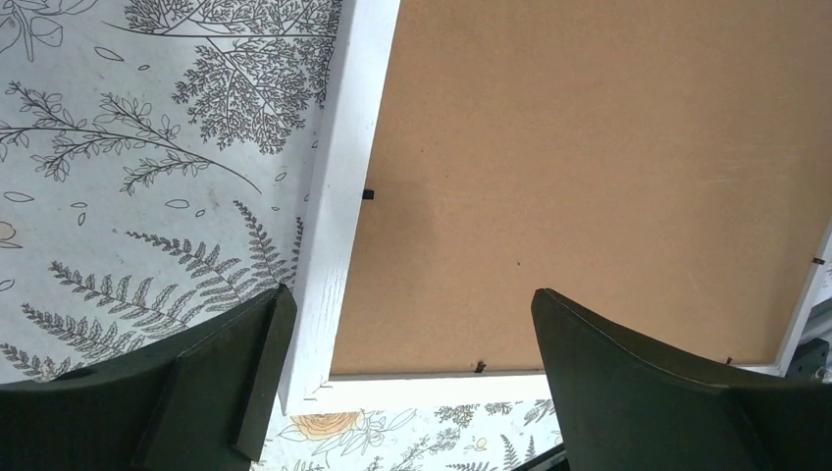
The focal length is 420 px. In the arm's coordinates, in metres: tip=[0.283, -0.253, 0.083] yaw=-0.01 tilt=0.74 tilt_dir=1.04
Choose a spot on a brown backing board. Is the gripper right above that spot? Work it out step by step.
Brown backing board: at (601, 157)
Spot straight below the gripper: (360, 250)
Error right in the picture ≈ 0.142 m
Error up in the picture ≈ 0.042 m
Picture right, in the arm's axes = (cos(yaw), sin(yaw)) = (cos(-0.01), sin(-0.01)) = (1.000, -0.010)
Picture up, in the arm's axes = (-sin(yaw), cos(yaw)) = (0.010, 1.000)
Move = error right × picture right + error up × picture up = 0.142 × (1.000, -0.010) + 0.042 × (0.010, 1.000) = (0.142, 0.041) m
New position = tip + move = (0.283, -0.253) + (0.142, 0.041) = (0.425, -0.212) m
Distance to move = √(0.142² + 0.041²) = 0.148 m
Lined up (within 0.02 m)? 0.148 ≥ 0.02, so no
